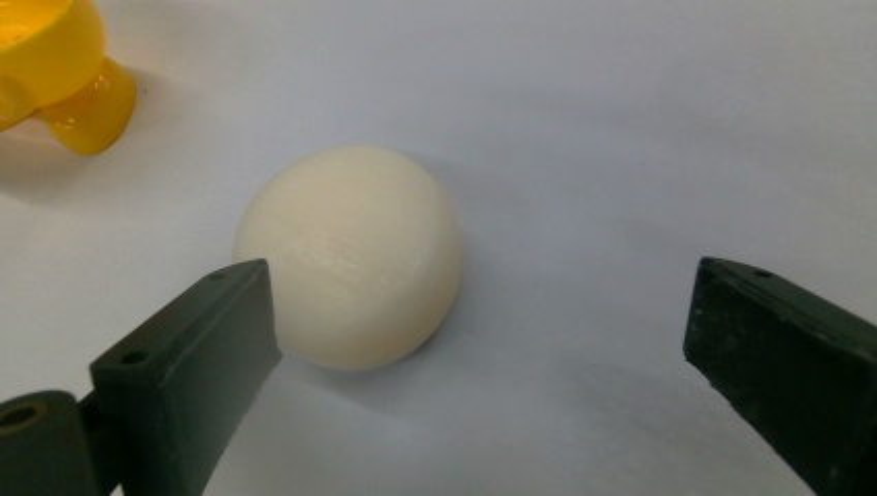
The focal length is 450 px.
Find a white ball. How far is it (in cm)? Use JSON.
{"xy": [348, 222], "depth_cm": 12.6}
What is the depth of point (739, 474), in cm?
12.2
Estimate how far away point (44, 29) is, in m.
0.15
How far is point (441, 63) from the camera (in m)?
0.19
